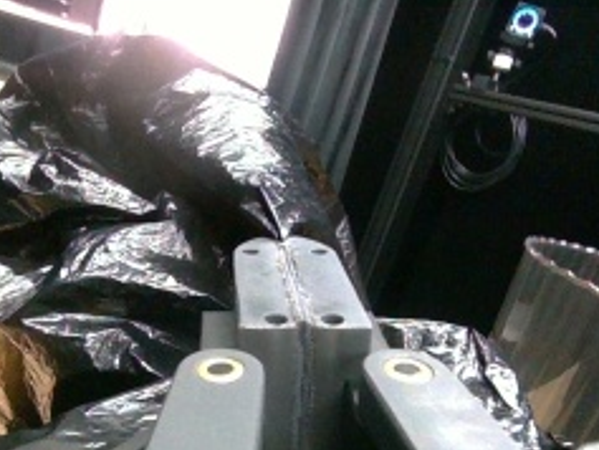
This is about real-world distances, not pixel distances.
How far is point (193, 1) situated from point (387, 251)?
100.2 cm

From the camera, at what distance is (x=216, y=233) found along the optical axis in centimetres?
15.2

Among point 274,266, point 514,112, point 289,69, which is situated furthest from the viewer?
point 289,69

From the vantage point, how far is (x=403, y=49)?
4.950 ft

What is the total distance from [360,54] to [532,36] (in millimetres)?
421

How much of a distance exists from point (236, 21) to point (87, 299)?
1.847m

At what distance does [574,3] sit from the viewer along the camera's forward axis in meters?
1.398

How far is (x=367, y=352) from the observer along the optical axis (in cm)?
8.4

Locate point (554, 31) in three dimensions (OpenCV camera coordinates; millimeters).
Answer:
(603, -461, 1428)

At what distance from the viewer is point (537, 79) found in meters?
1.453

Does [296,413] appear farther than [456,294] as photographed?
No

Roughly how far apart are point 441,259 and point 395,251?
12.9 centimetres

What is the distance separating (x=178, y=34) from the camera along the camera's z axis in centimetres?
178.6

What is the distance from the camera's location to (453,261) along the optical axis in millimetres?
1611

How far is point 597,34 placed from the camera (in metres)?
1.351

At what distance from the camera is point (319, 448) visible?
0.271 feet

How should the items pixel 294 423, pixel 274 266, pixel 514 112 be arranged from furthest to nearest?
pixel 514 112
pixel 274 266
pixel 294 423

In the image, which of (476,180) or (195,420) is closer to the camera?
(195,420)

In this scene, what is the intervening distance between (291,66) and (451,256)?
82.0 cm

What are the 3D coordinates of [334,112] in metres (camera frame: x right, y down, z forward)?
(0.109, -0.367, 1.855)

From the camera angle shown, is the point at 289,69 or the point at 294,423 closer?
the point at 294,423

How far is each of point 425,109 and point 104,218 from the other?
4.928 ft

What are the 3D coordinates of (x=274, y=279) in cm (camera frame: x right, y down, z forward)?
(-0.5, 1.0, 9.7)
